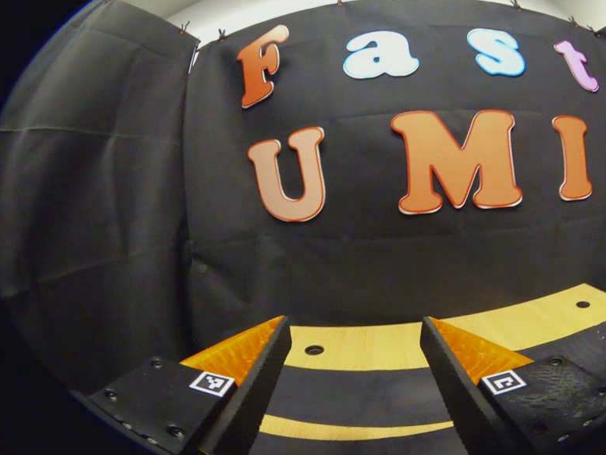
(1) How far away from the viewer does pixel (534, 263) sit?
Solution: 46.6 centimeters
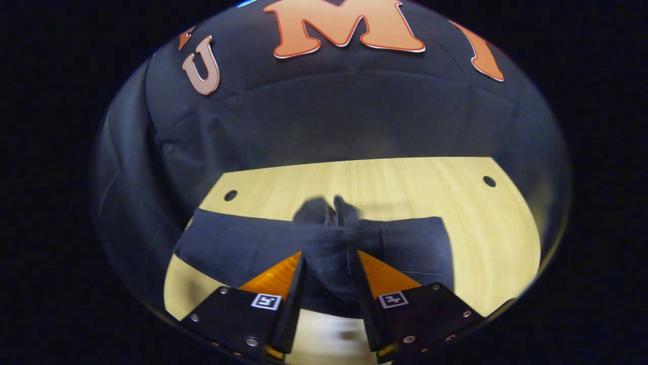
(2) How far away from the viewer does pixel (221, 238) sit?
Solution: 33.1 centimeters
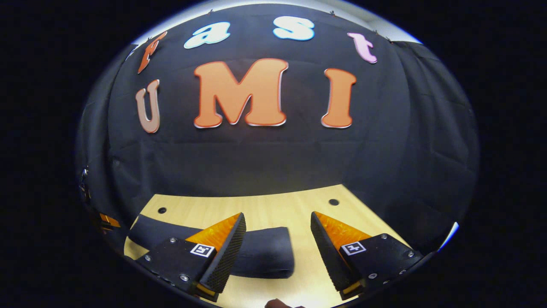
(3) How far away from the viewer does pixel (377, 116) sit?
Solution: 53.8 centimeters
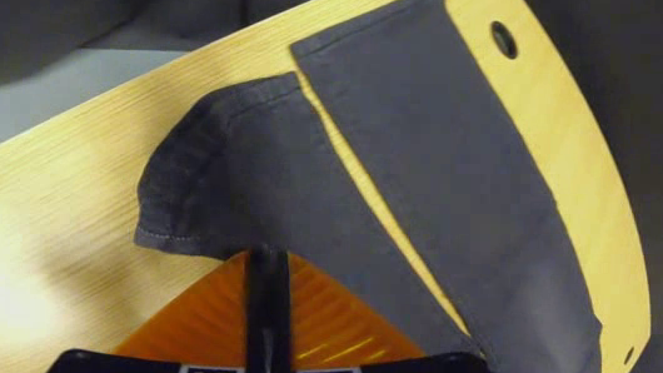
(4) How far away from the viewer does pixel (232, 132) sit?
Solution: 26.8 centimeters
